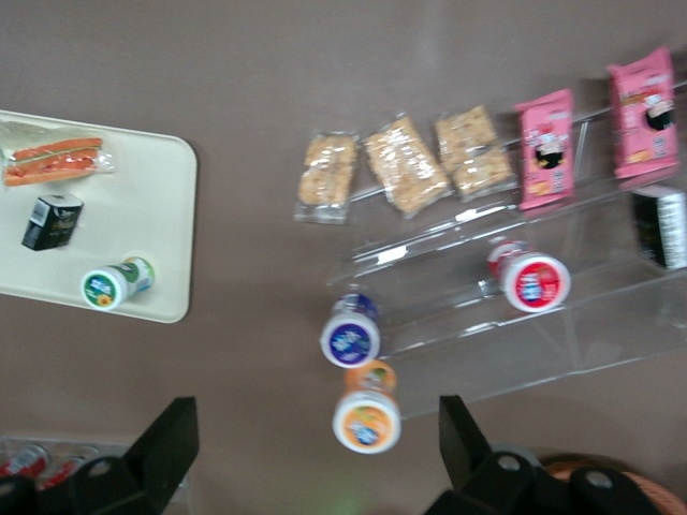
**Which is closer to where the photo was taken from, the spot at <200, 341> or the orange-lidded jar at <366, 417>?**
orange-lidded jar at <366, 417>

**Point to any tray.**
<150, 192>

